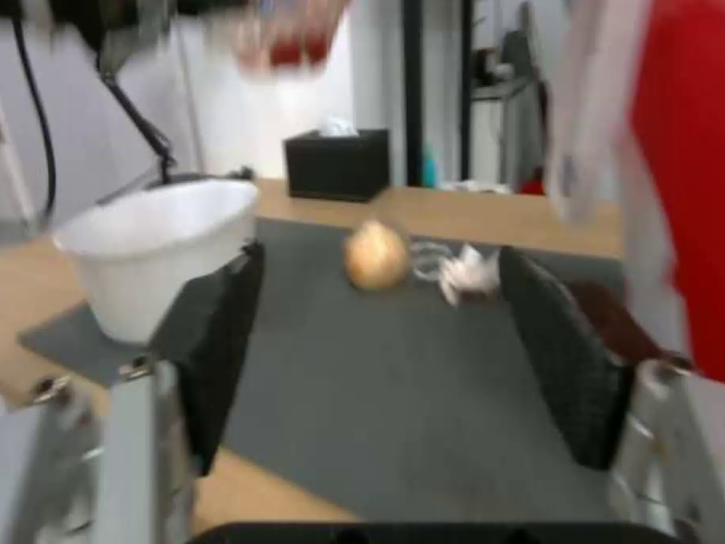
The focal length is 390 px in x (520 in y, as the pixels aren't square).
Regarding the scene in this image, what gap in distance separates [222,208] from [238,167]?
584mm

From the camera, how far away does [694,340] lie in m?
0.20

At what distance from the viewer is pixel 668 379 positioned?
77 millimetres

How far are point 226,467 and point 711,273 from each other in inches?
12.43

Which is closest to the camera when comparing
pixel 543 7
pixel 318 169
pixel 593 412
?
pixel 593 412

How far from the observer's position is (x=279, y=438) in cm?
32.0

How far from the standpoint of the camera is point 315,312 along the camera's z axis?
1.536 feet

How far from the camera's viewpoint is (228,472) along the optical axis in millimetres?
300

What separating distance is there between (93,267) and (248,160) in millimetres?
732

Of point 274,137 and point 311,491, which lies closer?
point 311,491

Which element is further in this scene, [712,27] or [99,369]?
[99,369]

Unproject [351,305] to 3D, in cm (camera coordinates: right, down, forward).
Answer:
(-1.3, 3.0, 47.4)

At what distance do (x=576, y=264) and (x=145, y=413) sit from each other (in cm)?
53.5

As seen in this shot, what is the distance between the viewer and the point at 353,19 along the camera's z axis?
2.804 feet

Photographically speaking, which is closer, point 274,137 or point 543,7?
point 274,137

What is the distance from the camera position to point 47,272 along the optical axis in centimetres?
66.6

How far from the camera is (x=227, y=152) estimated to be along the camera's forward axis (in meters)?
1.12

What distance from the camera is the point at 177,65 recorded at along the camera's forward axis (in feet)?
3.50

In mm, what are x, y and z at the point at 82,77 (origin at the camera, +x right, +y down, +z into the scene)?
(-889, -464, 1204)

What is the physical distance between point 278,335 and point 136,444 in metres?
0.38

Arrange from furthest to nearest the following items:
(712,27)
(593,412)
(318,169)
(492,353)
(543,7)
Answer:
1. (543,7)
2. (318,169)
3. (492,353)
4. (712,27)
5. (593,412)

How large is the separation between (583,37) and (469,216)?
0.48 metres

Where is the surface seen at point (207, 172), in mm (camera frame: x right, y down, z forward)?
(-478, -229, 1182)
